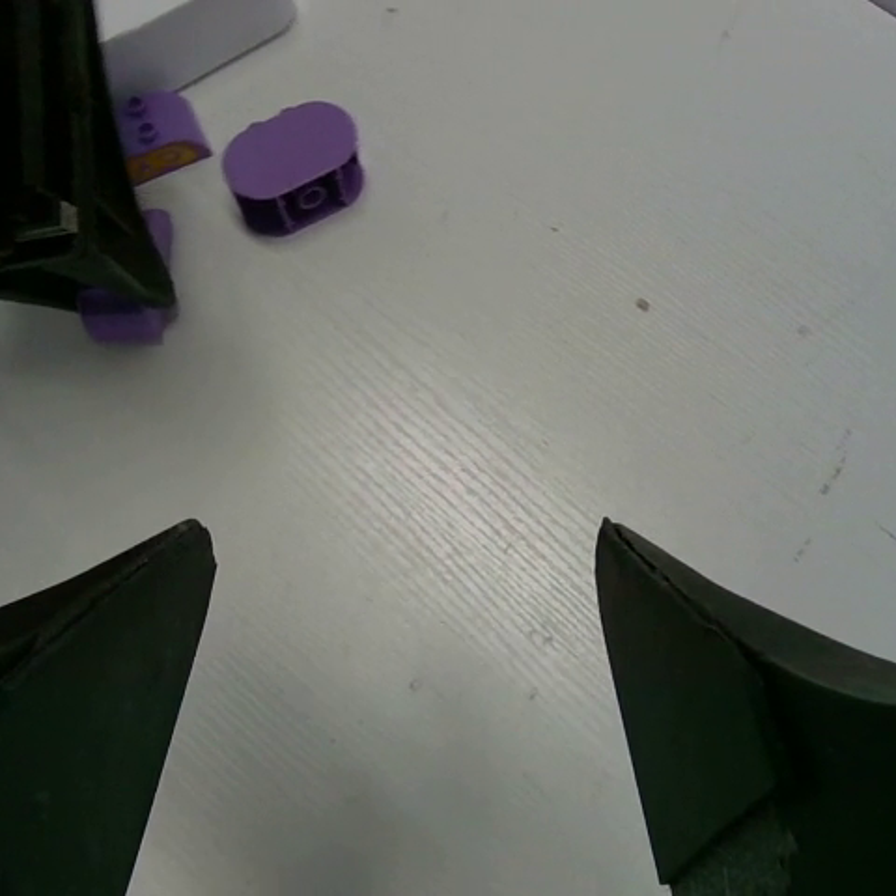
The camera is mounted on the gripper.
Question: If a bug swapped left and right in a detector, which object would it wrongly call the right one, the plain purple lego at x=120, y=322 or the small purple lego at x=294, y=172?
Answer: the plain purple lego

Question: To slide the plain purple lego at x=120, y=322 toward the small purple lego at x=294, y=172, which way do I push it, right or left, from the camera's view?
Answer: right

